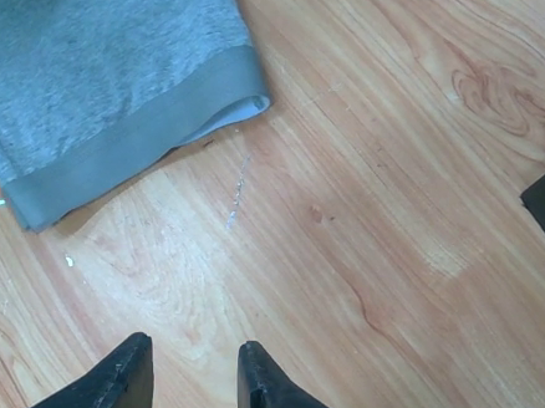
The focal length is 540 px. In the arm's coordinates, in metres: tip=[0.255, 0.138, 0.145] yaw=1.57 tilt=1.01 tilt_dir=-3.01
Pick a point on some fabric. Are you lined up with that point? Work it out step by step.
Fabric: pixel (90, 76)
Spot straight below the gripper: (257, 347)
Offset right in the image ≈ -0.091 m
Offset up in the image ≈ 0.152 m
Image right, in the arm's axes = (cos(yaw), sin(yaw)) = (cos(1.57), sin(1.57)) = (0.001, 1.000)
Image up, in the arm's axes = (-sin(yaw), cos(yaw)) = (-1.000, 0.001)
Move = offset right × image right + offset up × image up = -0.091 × (0.001, 1.000) + 0.152 × (-1.000, 0.001) = (-0.152, -0.091) m
Target = tip + move = (0.255, 0.138) + (-0.152, -0.091) = (0.103, 0.047) m
Length of the move = √((-0.152)² + (-0.091)²) = 0.177 m
Lined up (within 0.02 m)? 0.177 ≥ 0.02, so no
